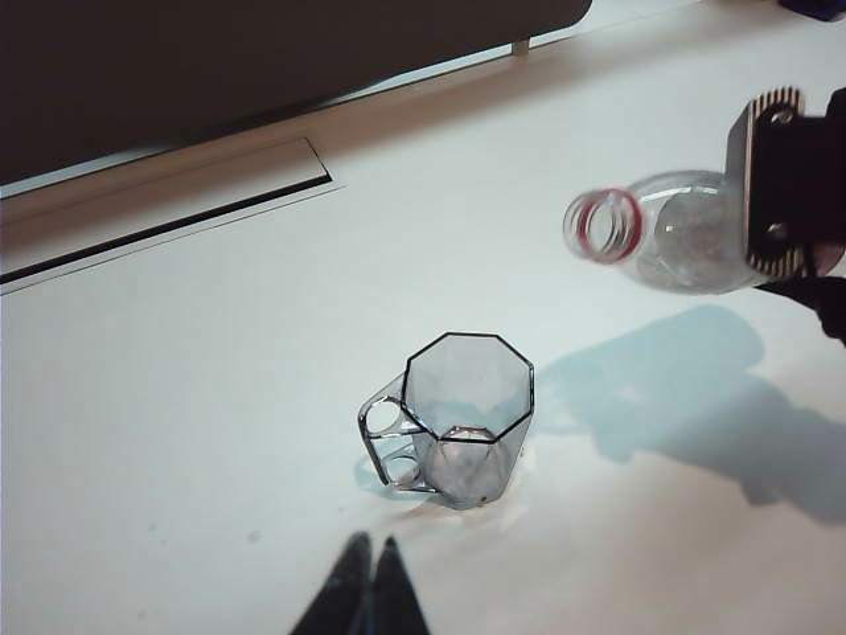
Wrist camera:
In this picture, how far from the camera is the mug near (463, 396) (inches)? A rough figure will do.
I'd say 17 in.
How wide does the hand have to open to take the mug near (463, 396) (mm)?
I'd say 89 mm.
